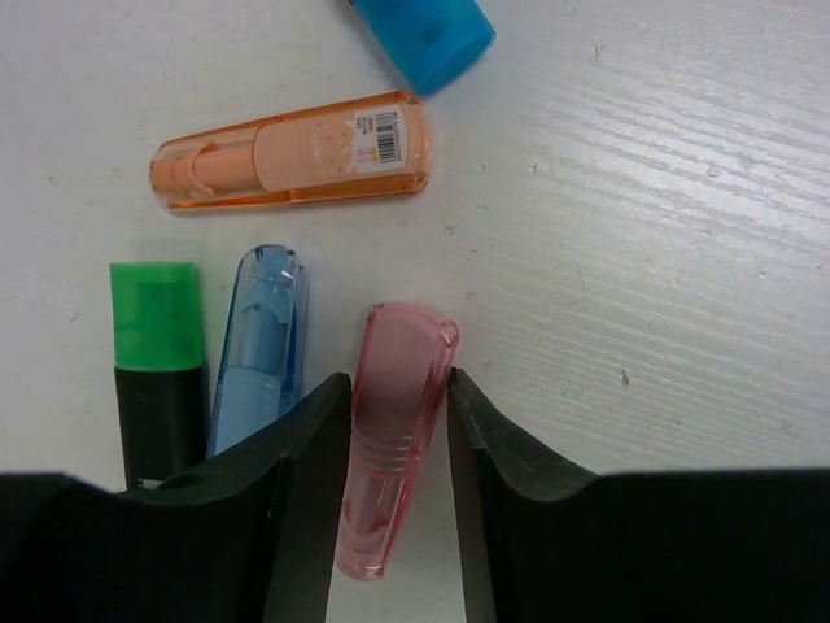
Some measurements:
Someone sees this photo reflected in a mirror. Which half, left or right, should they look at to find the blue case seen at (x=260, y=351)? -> Right
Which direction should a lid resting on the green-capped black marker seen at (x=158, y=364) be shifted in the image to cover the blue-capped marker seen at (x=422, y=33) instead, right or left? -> Right
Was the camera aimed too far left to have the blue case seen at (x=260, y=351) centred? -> No
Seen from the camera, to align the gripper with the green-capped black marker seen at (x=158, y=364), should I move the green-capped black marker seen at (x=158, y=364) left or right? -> Right
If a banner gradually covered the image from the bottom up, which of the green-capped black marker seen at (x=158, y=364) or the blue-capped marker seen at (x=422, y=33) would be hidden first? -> The green-capped black marker
